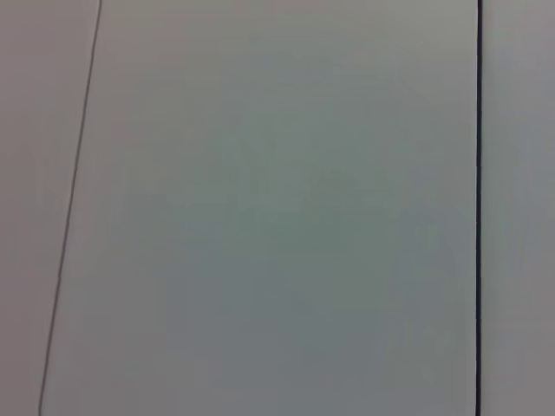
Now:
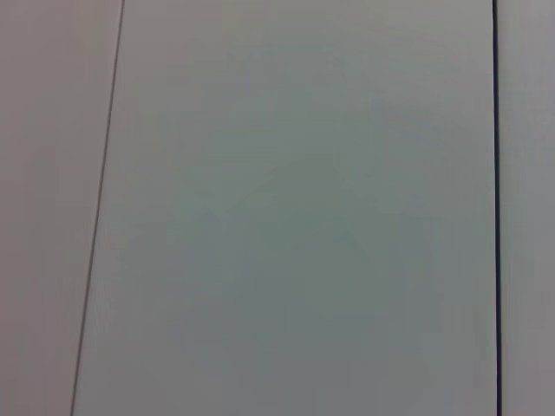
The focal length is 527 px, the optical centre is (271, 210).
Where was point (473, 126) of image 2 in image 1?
[456, 118]
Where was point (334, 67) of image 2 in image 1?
[317, 56]
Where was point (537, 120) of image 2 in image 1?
[520, 113]
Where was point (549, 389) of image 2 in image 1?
[528, 385]
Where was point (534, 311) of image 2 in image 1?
[514, 306]
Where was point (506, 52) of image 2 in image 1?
[491, 44]
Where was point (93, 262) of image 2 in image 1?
[66, 251]
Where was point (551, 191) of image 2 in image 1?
[533, 185]
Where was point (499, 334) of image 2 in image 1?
[478, 329]
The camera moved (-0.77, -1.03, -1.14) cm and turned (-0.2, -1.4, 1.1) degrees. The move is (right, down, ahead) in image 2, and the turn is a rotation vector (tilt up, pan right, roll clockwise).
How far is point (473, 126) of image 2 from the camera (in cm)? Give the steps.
In image 1: (456, 118)
Lens distortion: small
Corrected for the turn = (456, 118) rotated by (0.2, 1.4, -1.1) degrees = (469, 112)
Disparity in y = 112 − 126 = -14 px
Pixels from centre = 112 − 210 = -98 px
Depth = (focal length × move down − pixels from centre × move ahead) ÷ disparity = (527 × (-1.03) − (-98) × (-1.14)) ÷ (-14) = (-542.81 − 111.72) ÷ (-14) = -654.53 ÷ (-14) = 46.8 cm
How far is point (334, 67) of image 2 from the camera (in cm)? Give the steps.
In image 1: (317, 56)
Lens distortion: small
Corrected for the turn = (317, 56) rotated by (0.2, 1.4, -1.1) degrees = (327, 53)
Disparity in y = 53 − 67 = -14 px
Pixels from centre = 53 − 210 = -157 px
Depth = (focal length × move down − pixels from centre × move ahead) ÷ disparity = (527 × (-1.03) − (-157) × (-1.14)) ÷ (-14) = (-542.81 − 178.98) ÷ (-14) = -721.79 ÷ (-14) = 51.6 cm
